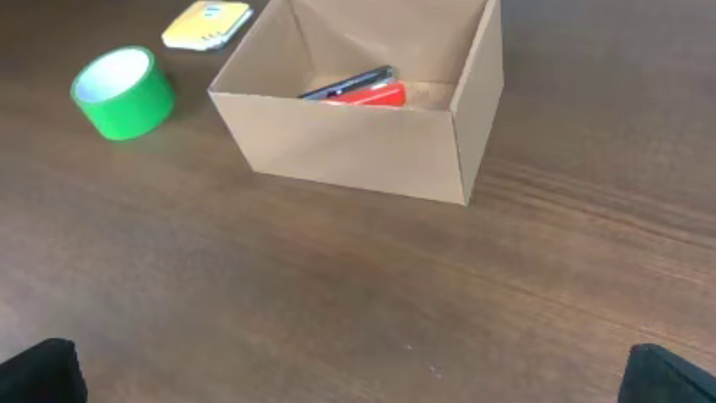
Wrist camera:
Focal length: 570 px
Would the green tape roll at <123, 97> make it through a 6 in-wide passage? yes
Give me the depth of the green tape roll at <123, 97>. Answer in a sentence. The camera sees the green tape roll at <123, 97> at a depth of 549 mm.
